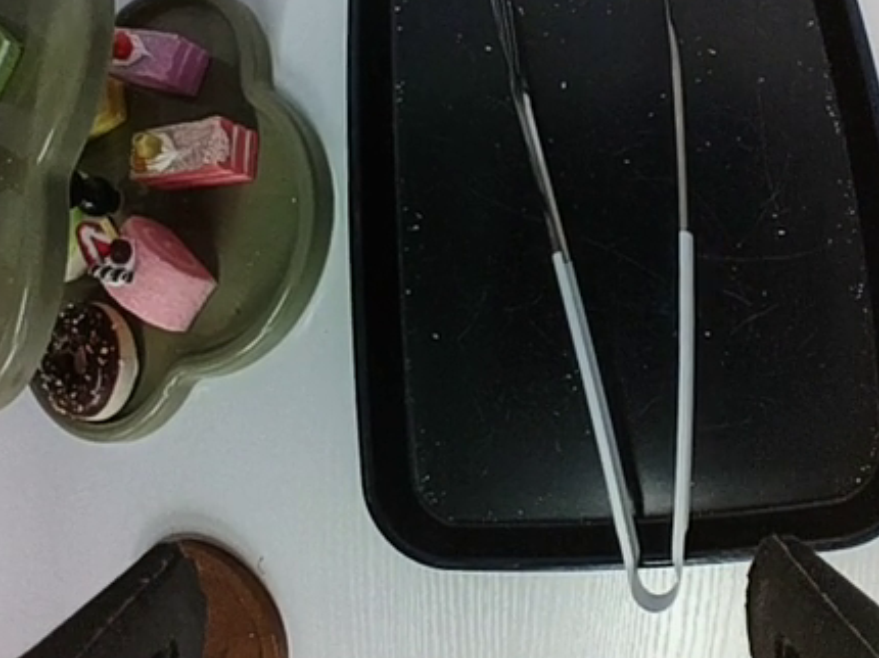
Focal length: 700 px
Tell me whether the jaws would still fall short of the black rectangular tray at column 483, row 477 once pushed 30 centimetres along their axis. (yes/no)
no

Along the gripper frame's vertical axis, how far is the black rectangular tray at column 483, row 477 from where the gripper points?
down: 14.6 centimetres

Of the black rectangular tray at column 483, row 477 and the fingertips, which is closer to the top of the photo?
the black rectangular tray at column 483, row 477

